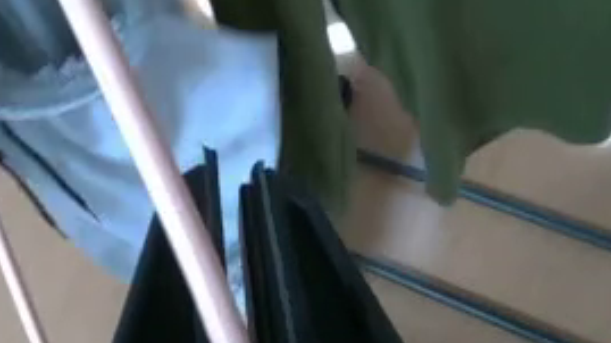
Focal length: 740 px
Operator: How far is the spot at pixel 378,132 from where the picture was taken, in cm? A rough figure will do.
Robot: About 111 cm.
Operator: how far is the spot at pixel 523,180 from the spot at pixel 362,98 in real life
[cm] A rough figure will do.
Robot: About 26 cm.
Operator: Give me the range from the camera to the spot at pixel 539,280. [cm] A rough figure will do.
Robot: About 100 cm.
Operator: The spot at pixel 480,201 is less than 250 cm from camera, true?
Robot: Yes.
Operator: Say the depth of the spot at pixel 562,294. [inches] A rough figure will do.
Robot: About 39 in.
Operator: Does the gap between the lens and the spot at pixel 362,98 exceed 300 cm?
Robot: No.
